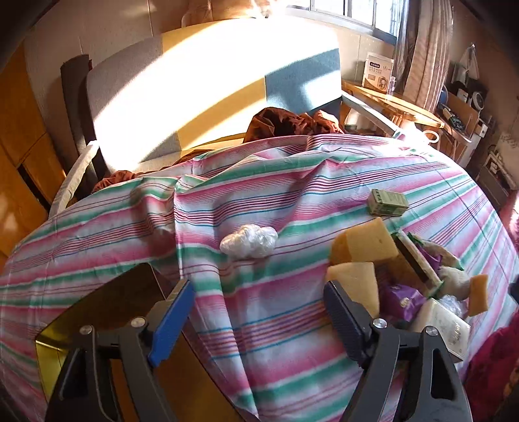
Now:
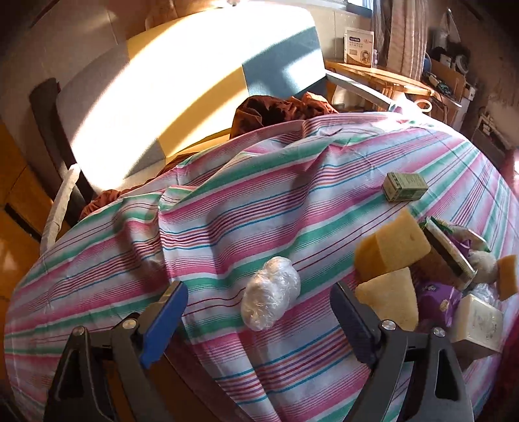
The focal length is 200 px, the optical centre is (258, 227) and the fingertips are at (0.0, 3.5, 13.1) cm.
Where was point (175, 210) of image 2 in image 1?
[188, 193]
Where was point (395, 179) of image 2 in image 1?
[377, 195]
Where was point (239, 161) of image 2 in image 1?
[248, 162]
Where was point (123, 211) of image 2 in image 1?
[142, 187]
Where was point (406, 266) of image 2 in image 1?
[370, 261]
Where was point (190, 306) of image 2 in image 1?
[190, 268]
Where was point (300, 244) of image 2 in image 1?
[286, 234]
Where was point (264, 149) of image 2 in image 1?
[271, 156]
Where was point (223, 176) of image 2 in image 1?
[233, 172]
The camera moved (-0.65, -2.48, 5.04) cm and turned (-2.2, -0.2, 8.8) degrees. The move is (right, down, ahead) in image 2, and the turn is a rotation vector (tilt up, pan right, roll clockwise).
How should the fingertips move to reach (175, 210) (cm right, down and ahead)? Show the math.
In image 1: (188, 193)
Lens distortion: small
Without the rotation = (188, 193) rotated by (2.2, 0.2, -8.8) degrees = (183, 196)
Shift in y = 196 − 210 = -14 px
Pixels from centre = 196 − 227 = -31 px
Depth = (focal length × move down − pixels from centre × move ahead) ÷ shift = (200 × (-2.48) − (-31) × 5.04) ÷ (-14) = (-496 − (-156.24)) ÷ (-14) = -339.76 ÷ (-14) = 24.3 cm
Right of the camera ≈ -10.8 cm
Down from the camera ≈ -2.2 cm
Offset = (right, down, depth) − fingertips = (-10.8, -2.2, 24.3) − (0.0, 3.5, 13.1) = (-10.8, -5.7, 11.2) cm
Between the fingers? no
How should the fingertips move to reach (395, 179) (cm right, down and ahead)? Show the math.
In image 1: (377, 195)
Lens distortion: too large to triangulate
Depth by eye ≈ 22.0 cm
Right of the camera ≈ 18.8 cm
Down from the camera ≈ -6.5 cm
Offset = (right, down, depth) − fingertips = (18.8, -6.5, 22.0) − (0.0, 3.5, 13.1) = (18.8, -10.0, 8.9) cm
Between the fingers? no
